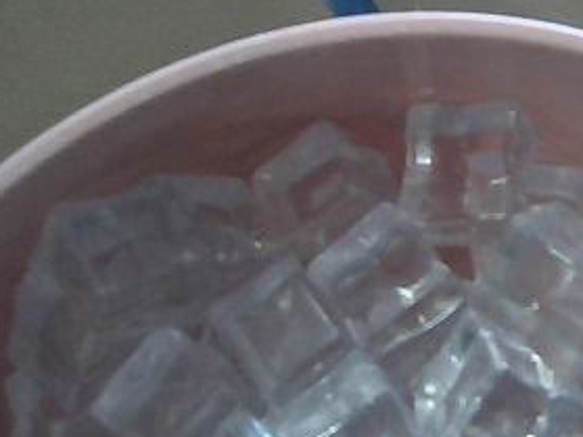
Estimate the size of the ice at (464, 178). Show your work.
Real size ≈ 2.7 cm
Opposite edges: (459, 246), (471, 104)
Size in pixels = √((471 - 459)² + (246 - 104)²) = 143 px
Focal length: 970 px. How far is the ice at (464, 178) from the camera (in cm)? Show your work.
Depth = focal length × real size / size in pixels = 970 × 2.7 / 143 = 18.3 cm
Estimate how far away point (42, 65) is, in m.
0.234
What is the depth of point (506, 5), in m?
0.247
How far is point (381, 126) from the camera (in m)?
0.192
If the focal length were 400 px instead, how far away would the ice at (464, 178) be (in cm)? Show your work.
Depth = focal length × real size / size in pixels = 400 × 2.7 / 143 = 7.6 cm
